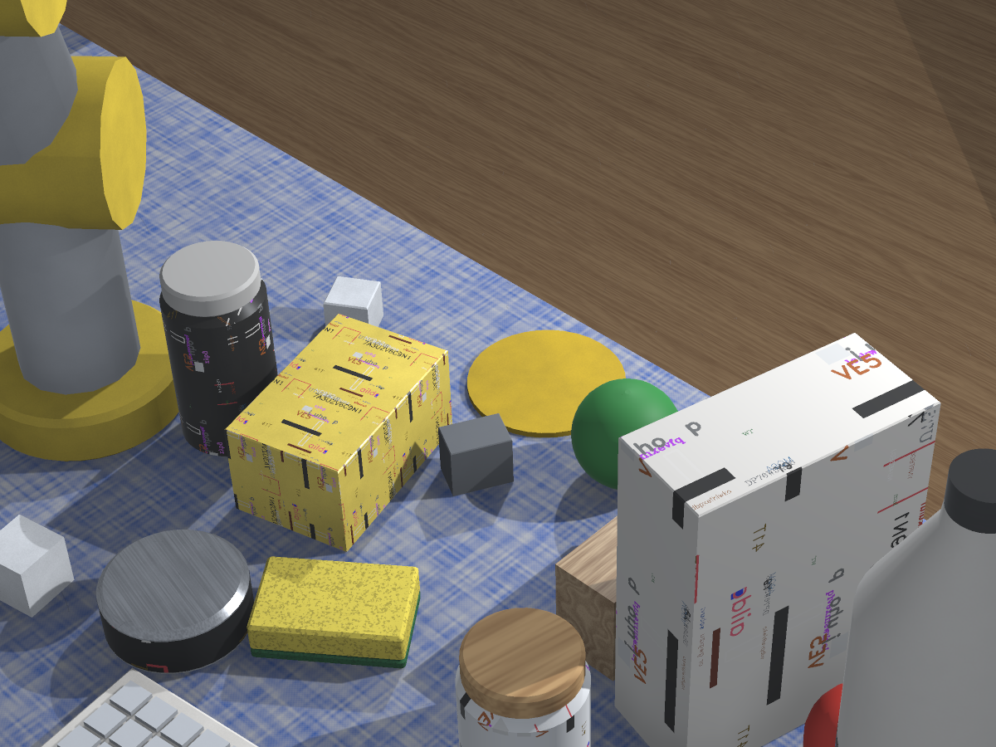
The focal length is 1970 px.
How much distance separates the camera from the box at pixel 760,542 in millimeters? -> roughly 930 millimeters
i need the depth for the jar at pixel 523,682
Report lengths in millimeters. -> roughly 909 millimeters
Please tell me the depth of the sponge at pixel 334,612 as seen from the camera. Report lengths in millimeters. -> roughly 1086 millimeters
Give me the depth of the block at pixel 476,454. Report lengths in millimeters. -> roughly 1173 millimeters
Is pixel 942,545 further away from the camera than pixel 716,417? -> no
